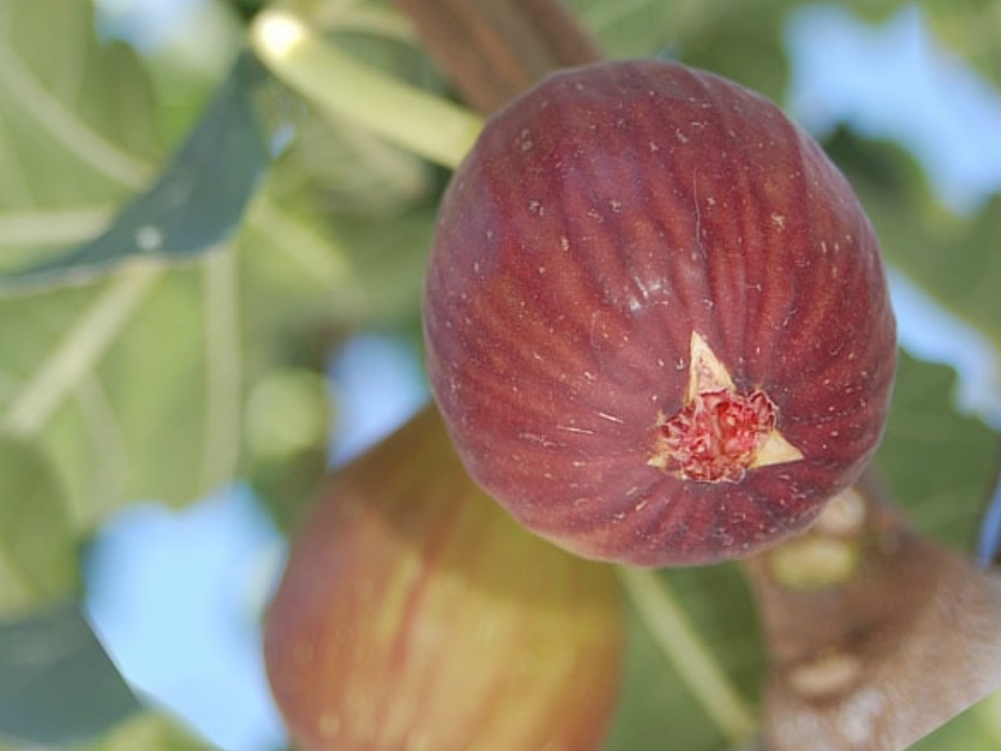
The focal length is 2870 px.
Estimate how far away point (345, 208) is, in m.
0.415
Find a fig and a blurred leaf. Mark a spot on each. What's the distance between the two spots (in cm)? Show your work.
Fig: at (655, 318), depth ≈ 27.4 cm
Blurred leaf: at (57, 182), depth ≈ 41.0 cm
Gap across the image ≈ 7.5 cm
Depth gap = 41.0 - 27.4 = 13.6 cm
Total distance = √(gap across the image² + depth gap²) = √(7.5² + 13.6²) = 15.5 cm
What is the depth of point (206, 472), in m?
0.433
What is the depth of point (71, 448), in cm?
42.1
